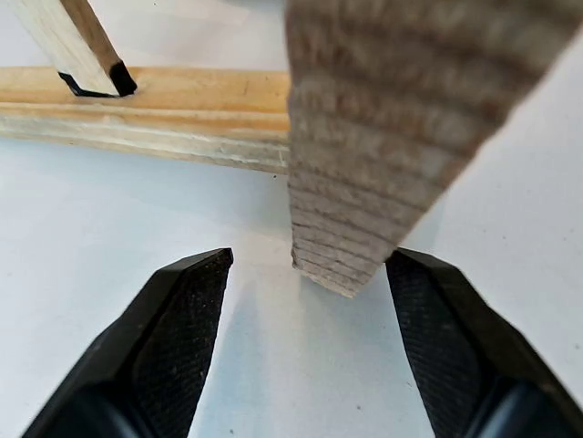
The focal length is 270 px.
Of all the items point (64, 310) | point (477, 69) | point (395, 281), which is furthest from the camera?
point (64, 310)

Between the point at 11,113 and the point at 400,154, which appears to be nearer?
the point at 400,154

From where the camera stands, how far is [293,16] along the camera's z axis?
3.9 cm

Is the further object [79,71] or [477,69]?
[79,71]

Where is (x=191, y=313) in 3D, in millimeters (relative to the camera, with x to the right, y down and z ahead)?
(-28, 20, 71)

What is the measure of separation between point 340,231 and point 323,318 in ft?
0.17

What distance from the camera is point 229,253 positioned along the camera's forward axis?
0.09 metres

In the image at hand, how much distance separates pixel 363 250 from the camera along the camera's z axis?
74mm

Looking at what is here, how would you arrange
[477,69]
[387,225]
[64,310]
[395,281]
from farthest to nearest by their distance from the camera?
1. [64,310]
2. [395,281]
3. [387,225]
4. [477,69]

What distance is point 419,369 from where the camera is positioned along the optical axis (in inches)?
2.81

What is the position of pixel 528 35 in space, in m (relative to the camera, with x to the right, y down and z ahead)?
(0.028, -0.025, 0.034)

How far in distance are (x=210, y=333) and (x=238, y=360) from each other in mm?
28

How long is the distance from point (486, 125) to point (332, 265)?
5.4 cm

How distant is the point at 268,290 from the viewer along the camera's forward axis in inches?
4.48

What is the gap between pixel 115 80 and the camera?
10.4 centimetres

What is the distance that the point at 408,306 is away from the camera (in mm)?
79

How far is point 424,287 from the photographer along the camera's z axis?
70 millimetres

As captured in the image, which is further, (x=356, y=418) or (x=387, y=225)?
(x=356, y=418)

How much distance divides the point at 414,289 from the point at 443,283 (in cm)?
1.1

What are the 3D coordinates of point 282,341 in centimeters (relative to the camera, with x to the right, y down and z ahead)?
(-0.6, 4.0, 10.5)

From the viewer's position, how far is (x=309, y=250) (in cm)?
8.7

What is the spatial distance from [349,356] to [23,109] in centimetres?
17.5

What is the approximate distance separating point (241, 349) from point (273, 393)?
20 millimetres
